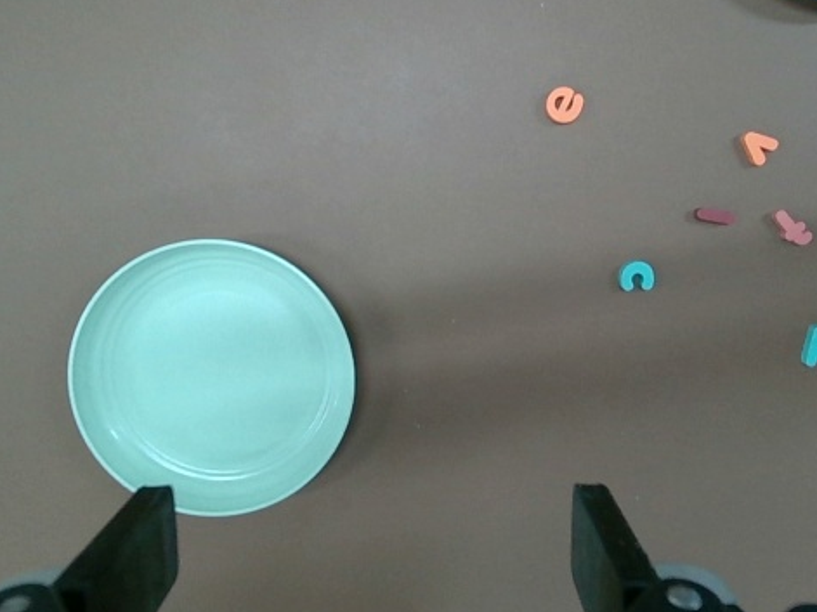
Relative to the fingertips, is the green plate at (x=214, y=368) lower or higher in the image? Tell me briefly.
The green plate at (x=214, y=368) is higher in the image.
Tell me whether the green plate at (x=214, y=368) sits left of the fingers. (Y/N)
Y
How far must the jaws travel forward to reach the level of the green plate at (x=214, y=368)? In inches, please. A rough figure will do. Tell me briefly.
12 inches from the fingertips.
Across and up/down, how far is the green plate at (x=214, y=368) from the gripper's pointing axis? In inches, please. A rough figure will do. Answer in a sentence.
Shift 5 inches to the left and 2 inches down.
